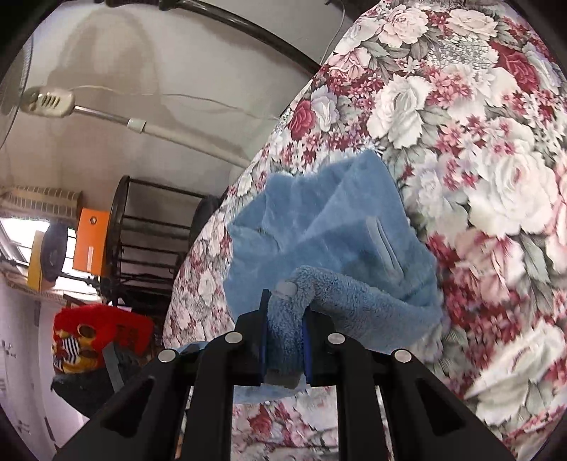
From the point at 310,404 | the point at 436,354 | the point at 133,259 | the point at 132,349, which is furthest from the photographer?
the point at 133,259

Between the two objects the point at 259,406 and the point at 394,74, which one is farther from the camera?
the point at 259,406

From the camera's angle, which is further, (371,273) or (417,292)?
(371,273)

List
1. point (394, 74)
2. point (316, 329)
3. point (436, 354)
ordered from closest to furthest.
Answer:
point (316, 329) < point (436, 354) < point (394, 74)

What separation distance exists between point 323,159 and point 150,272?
5.063 ft

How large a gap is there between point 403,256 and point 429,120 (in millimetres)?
153

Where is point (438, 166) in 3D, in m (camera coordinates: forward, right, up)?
(0.173, 0.154, 0.074)

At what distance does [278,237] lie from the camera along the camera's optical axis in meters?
0.349

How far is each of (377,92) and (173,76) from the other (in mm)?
706

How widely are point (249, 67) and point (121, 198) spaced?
69.7 centimetres

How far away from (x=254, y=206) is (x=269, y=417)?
0.402 meters

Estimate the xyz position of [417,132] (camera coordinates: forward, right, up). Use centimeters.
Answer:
(19.0, 14.5, 11.8)

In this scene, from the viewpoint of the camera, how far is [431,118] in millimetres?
174

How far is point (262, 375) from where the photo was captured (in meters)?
0.067

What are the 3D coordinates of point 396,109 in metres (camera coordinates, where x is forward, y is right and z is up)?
(0.209, 0.136, 0.158)

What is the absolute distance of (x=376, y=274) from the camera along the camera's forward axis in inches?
8.02

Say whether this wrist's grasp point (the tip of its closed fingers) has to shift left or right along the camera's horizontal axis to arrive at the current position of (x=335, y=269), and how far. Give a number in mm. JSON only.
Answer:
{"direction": "right", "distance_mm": 56}

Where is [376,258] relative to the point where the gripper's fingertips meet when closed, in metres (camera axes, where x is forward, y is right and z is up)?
(0.076, 0.090, 0.018)

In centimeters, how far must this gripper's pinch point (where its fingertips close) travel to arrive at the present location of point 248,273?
27.5

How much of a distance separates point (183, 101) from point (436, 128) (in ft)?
2.638

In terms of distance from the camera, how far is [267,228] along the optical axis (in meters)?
0.361

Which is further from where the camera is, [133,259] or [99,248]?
[133,259]

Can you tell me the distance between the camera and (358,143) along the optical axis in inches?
10.12

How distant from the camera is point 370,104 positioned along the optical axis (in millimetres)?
236

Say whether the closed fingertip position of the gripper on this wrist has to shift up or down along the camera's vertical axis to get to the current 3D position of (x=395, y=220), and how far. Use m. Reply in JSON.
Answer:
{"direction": "up", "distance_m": 0.057}

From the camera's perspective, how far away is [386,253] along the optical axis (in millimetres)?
197

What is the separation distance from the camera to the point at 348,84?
0.251 metres
